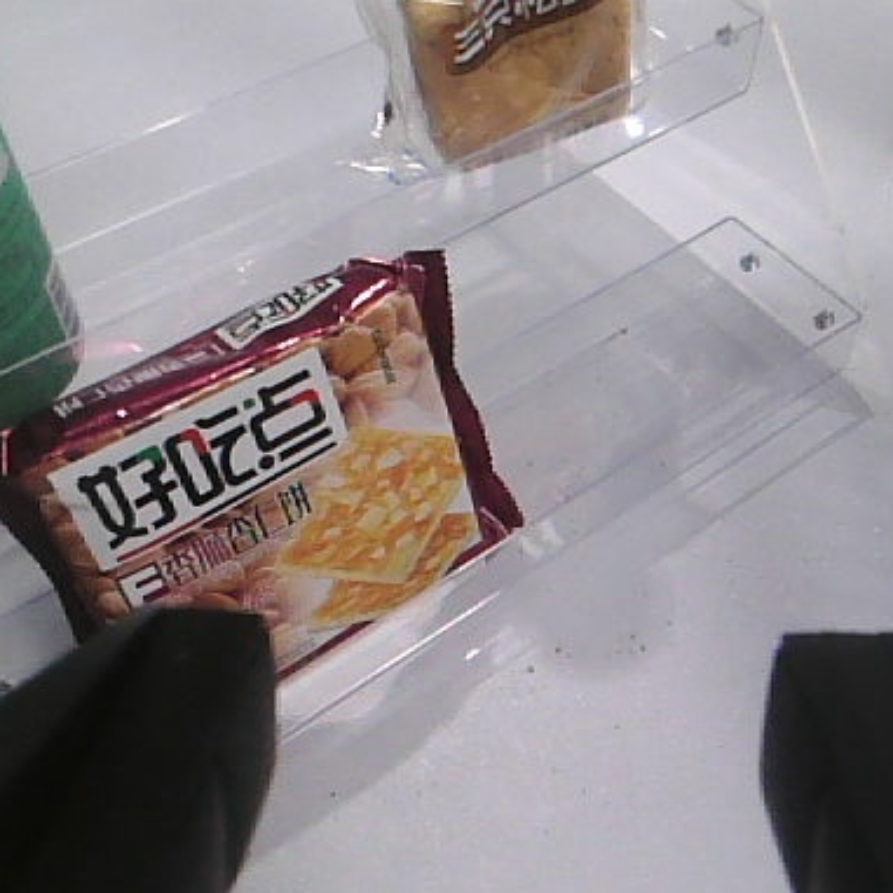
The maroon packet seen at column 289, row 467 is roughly 5.4 inches across.
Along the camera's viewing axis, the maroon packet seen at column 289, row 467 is 13.4 inches out.
